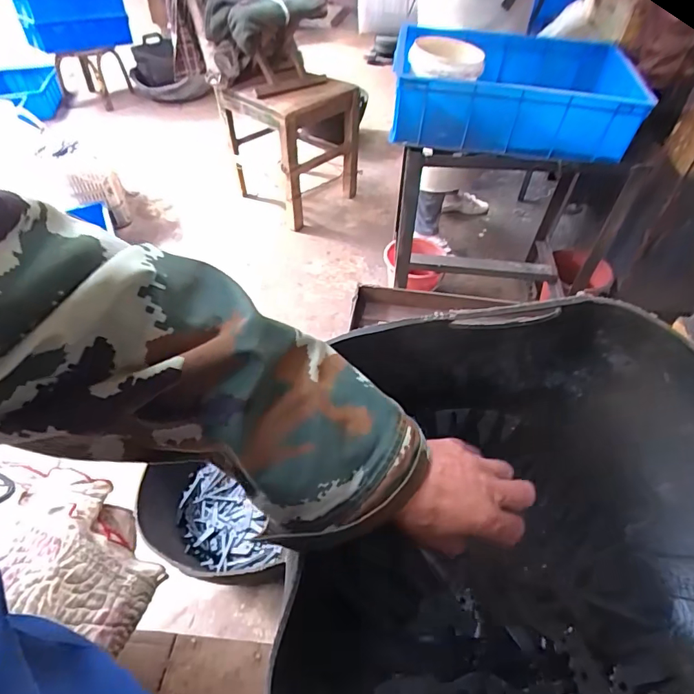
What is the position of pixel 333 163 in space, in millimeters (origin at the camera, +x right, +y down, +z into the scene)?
(-66, -873, 2225)

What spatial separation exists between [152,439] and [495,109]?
931 millimetres

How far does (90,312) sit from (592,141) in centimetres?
105.2

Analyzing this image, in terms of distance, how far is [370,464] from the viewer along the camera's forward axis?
32.0 cm

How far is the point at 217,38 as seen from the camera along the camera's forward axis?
6.008ft

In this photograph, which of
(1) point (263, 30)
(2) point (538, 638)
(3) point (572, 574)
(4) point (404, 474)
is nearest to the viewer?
(4) point (404, 474)

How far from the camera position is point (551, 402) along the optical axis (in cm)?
50.6

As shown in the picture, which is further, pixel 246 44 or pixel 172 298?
pixel 246 44

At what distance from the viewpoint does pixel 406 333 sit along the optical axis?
43.0cm

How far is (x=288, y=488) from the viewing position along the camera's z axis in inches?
11.65

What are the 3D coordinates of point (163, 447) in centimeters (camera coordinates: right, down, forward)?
(-12.2, 6.7, 31.1)

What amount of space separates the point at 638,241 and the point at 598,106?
64.1 centimetres

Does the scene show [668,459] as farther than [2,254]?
Yes

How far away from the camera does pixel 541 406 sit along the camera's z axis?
0.516m

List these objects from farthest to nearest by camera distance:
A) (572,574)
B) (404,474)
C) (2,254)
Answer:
1. (572,574)
2. (404,474)
3. (2,254)

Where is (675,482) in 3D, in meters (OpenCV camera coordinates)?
(0.310, 0.128, 0.443)

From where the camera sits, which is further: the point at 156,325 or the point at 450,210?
the point at 450,210

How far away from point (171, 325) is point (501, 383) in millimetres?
362

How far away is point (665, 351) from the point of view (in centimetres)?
39.8

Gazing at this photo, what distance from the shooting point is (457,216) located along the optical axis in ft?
6.734

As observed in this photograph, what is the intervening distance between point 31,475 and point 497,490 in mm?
421

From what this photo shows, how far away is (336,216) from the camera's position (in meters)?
2.192

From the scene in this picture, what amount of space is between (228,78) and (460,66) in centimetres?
133.2
